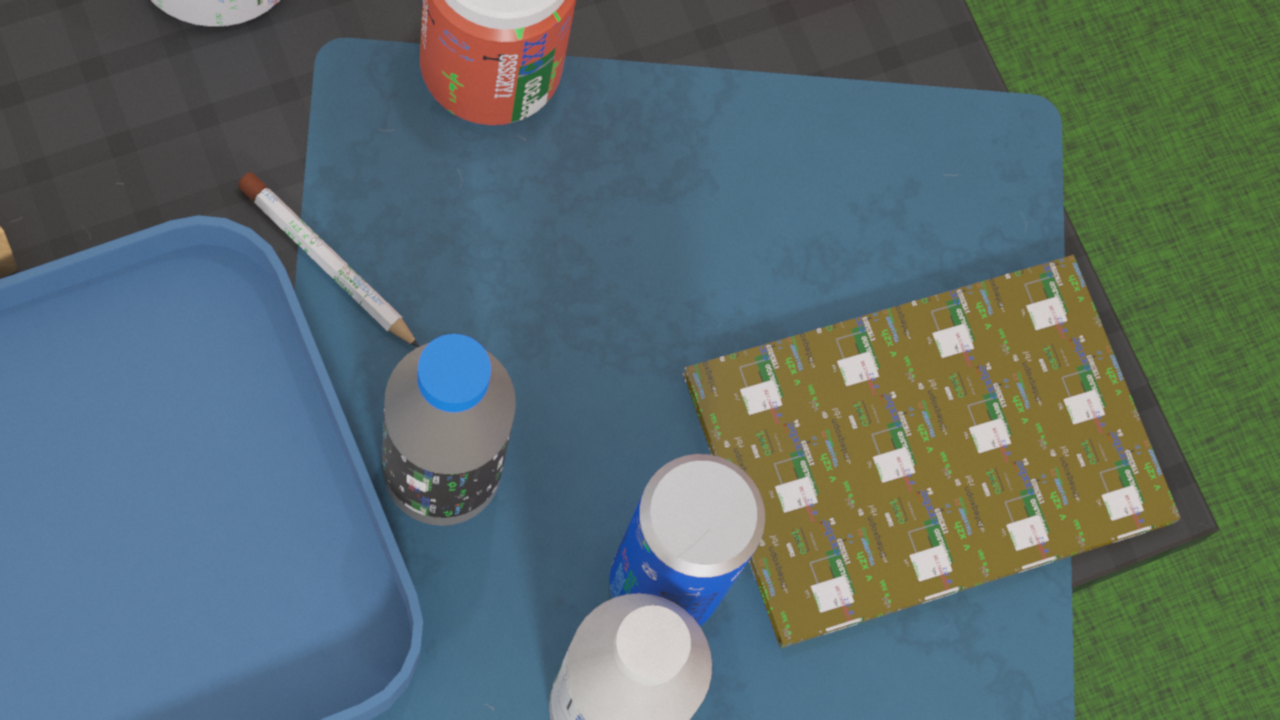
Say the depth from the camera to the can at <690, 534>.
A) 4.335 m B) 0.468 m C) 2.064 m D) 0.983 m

D

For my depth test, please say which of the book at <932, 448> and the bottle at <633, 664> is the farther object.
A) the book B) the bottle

A

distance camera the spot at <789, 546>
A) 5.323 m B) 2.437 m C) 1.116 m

C

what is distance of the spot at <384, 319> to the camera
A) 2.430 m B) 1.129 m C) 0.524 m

B

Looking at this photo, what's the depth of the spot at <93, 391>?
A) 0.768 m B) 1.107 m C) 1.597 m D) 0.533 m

B

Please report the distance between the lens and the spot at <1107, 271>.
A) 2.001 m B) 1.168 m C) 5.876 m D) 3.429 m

A

